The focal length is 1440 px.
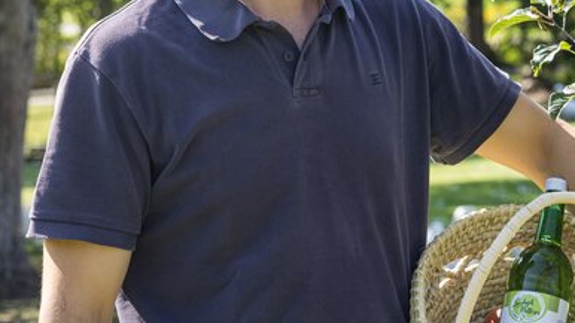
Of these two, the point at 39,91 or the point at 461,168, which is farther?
the point at 39,91

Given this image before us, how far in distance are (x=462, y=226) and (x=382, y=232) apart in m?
0.26

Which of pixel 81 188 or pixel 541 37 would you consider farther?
pixel 541 37

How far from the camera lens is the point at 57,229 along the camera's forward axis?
7.40ft

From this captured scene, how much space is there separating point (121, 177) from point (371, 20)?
0.57 m

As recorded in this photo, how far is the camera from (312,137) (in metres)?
2.37

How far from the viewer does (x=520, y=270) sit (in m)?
2.62

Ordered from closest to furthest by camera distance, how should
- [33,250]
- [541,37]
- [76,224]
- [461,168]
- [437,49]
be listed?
[76,224] → [437,49] → [33,250] → [461,168] → [541,37]

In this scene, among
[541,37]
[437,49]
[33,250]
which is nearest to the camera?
[437,49]

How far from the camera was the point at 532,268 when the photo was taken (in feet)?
8.51

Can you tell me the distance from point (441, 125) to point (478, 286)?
38 cm

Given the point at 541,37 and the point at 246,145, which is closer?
the point at 246,145

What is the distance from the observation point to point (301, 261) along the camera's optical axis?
92.2 inches

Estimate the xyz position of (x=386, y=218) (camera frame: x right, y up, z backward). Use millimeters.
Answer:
(170, -97, -2464)

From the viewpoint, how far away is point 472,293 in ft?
7.97

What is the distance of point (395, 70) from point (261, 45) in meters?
0.28

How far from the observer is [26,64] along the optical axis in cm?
979

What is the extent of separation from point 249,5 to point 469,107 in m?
0.48

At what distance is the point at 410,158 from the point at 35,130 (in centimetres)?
2182

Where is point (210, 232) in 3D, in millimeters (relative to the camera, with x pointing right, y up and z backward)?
(-122, -114, -2342)

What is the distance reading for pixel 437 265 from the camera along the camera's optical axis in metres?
2.59

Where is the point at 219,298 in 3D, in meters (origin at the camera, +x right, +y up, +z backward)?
(-0.11, -0.22, -2.36)

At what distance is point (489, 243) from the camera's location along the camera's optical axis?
2745 mm
